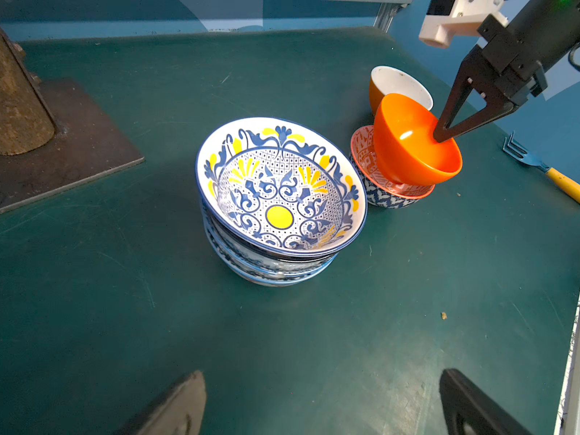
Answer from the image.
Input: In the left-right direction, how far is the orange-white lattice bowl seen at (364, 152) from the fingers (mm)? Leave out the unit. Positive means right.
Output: 50
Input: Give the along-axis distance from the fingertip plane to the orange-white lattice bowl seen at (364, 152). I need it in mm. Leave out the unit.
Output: 245
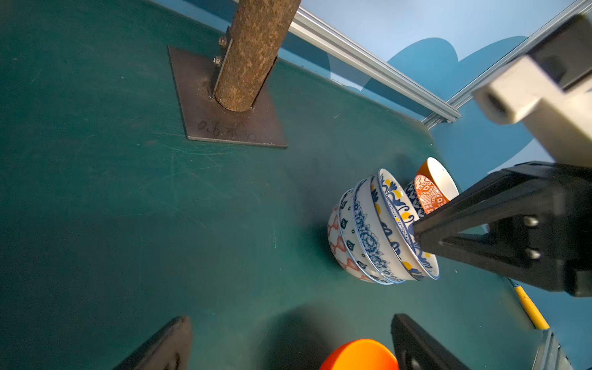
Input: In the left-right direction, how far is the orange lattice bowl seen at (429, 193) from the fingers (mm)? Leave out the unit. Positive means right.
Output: 278
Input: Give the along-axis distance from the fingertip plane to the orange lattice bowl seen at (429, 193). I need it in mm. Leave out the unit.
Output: 318
